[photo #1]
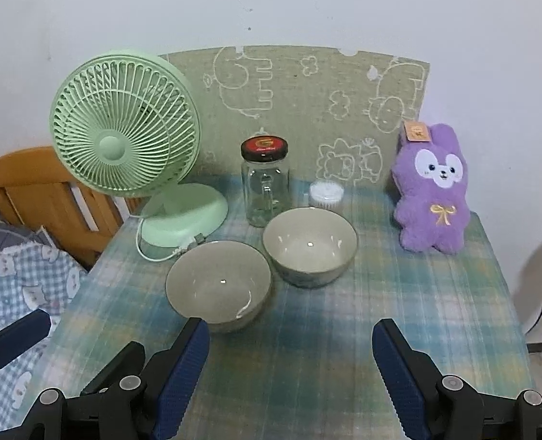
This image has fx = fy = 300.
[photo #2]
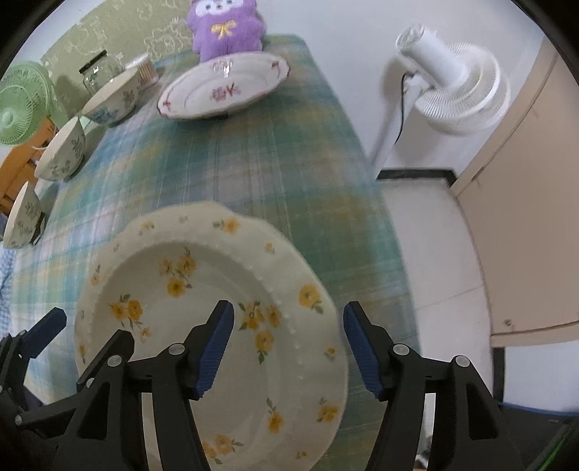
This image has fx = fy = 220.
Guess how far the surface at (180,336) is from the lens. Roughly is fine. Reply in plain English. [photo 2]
Close to 14 centimetres.
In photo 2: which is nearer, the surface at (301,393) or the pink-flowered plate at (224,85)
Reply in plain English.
Closer: the surface at (301,393)
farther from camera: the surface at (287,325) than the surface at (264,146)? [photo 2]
No
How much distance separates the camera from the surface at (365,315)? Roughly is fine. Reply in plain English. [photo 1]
Around 36 centimetres.
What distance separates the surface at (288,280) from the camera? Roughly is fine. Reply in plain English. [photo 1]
The depth is 37 centimetres.
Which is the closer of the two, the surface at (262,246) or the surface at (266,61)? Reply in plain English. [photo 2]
Should be the surface at (262,246).
